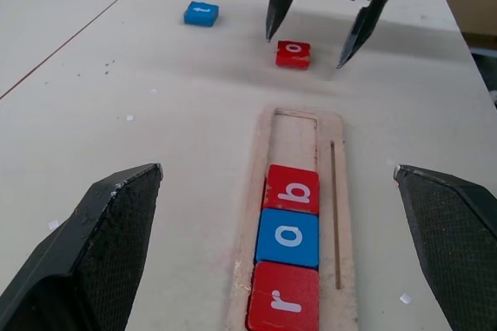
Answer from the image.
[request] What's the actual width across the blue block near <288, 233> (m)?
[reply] 0.031 m
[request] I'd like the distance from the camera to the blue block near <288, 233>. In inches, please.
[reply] 7.1 in
